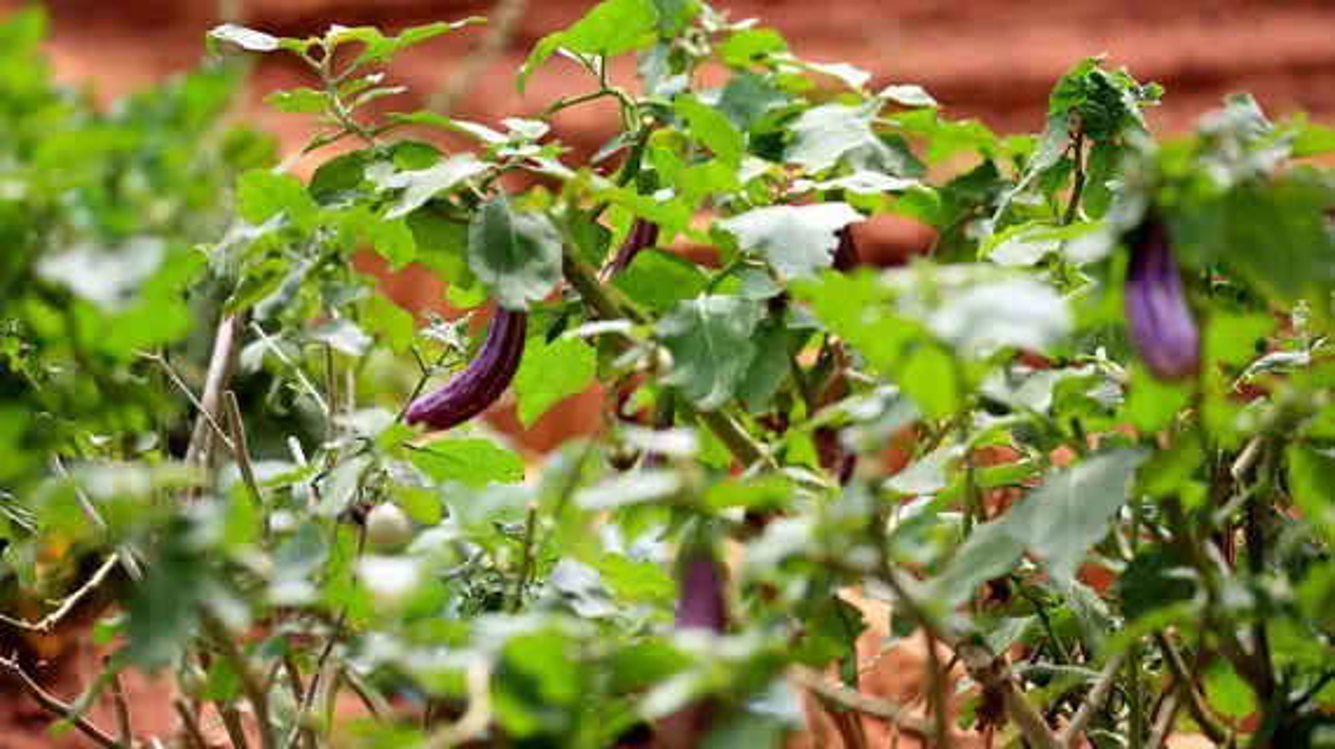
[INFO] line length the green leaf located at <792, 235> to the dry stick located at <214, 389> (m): 0.7
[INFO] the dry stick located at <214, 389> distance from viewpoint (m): 2.4
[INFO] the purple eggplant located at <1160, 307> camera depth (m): 1.5
